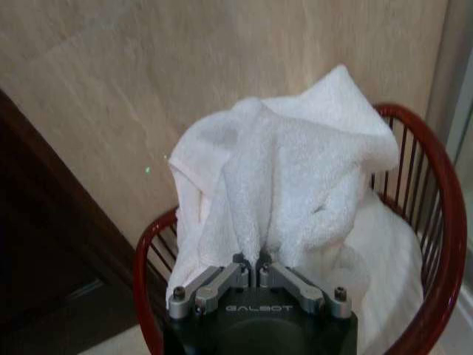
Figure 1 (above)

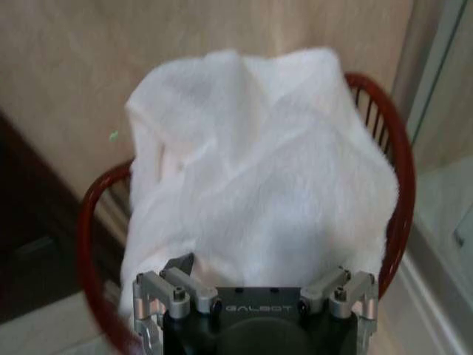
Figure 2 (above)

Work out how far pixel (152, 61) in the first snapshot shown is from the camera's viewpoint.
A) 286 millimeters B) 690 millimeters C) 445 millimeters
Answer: A)
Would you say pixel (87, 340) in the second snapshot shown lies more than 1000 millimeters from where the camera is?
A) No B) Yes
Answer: A)
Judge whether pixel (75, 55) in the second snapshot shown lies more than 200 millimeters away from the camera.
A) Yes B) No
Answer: A)
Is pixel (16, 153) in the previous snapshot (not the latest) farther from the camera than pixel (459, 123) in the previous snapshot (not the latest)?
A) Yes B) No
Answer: B)
